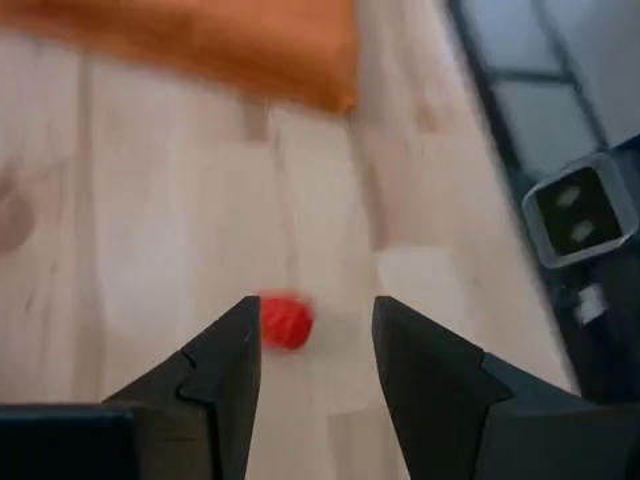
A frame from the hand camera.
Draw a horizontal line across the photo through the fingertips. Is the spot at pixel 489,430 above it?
no
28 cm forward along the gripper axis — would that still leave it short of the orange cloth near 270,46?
no
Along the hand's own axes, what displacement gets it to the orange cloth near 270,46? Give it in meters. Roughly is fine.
0.02 m to the left, then 0.08 m up, then 0.14 m forward
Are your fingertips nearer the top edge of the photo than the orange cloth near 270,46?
no
